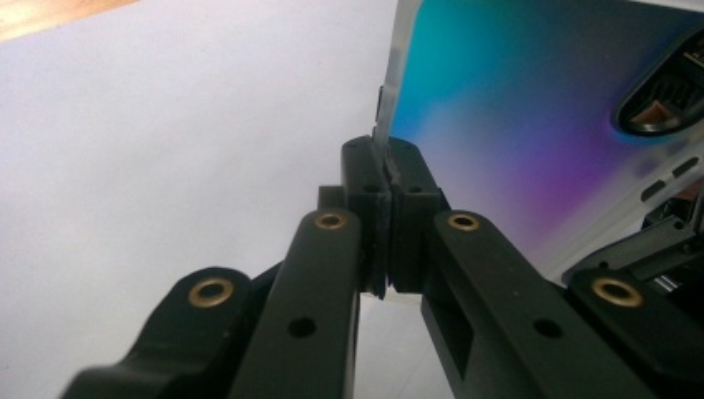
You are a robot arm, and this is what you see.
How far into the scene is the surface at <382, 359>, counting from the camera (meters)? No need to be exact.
0.23 meters
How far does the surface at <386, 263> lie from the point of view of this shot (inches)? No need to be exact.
4 inches
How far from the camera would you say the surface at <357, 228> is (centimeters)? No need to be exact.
8 centimeters
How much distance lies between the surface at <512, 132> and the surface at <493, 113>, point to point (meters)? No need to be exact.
0.01 meters
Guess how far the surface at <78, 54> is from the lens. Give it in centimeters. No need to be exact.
29 centimeters
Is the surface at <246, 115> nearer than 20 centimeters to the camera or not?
No
